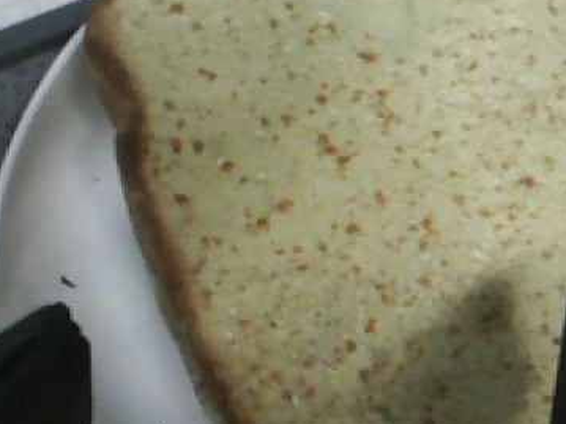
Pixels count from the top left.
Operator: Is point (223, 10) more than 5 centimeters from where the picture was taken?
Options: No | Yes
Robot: Yes
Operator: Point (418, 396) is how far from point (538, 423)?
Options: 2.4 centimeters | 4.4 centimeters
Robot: 2.4 centimeters
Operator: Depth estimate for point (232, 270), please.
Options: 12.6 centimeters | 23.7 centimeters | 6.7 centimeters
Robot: 12.6 centimeters
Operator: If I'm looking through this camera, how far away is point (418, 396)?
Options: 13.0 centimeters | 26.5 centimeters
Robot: 13.0 centimeters
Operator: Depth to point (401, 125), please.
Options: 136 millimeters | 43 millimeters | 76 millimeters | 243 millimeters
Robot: 136 millimeters
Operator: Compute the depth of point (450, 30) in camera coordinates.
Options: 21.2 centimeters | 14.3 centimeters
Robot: 14.3 centimeters
